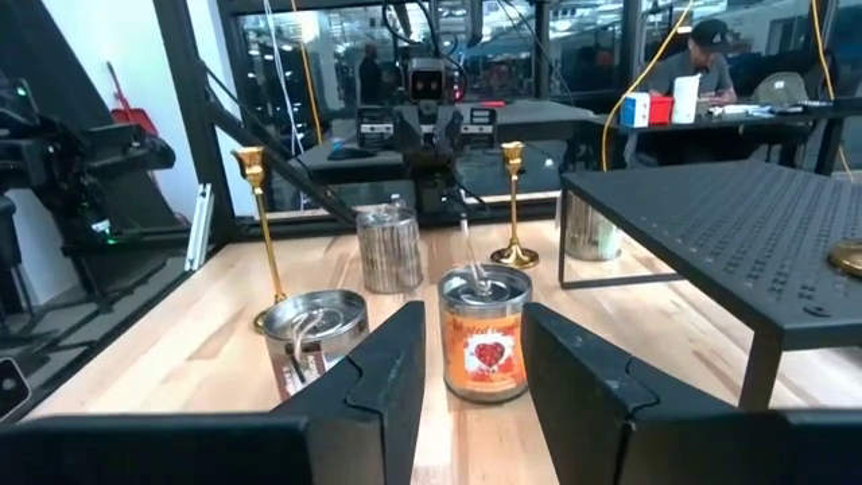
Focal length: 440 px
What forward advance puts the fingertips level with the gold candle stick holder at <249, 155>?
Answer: 13.2 in ahead.
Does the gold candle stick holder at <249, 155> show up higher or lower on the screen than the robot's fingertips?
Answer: In the shot, the gold candle stick holder at <249, 155> appears higher than the robot's fingertips.
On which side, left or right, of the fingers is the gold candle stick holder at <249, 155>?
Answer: From what I can see, left.
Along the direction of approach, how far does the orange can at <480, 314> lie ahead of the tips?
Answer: It's 7.4 in.
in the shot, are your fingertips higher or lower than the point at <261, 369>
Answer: The fingertips are higher in the shot.
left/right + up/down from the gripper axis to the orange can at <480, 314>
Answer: You'd move 0.8 in right and 4.1 in down.
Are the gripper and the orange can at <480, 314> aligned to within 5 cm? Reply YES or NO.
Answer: NO
